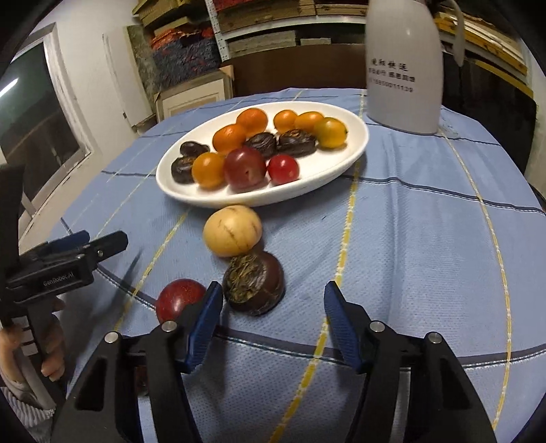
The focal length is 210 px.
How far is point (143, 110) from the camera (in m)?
1.107
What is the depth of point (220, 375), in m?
0.103
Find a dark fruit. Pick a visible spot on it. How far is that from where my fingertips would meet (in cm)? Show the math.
Where the fingertips would meet: at (276, 290), depth ≈ 12.9 cm
Dark fruit: at (253, 286), depth ≈ 11.8 cm
Ahead = object depth - fingertip depth = 11.8 - 12.9 = -1.1 cm
Right of the fingertips ≈ -1.3 cm
Down from the fingertips ≈ -0.5 cm
Total distance = sqrt(ahead^2 + right^2 + down^2) = sqrt((-1.1)^2 + (-1.3)^2 + (-0.5)^2) = 1.8 cm
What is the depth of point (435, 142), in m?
0.228
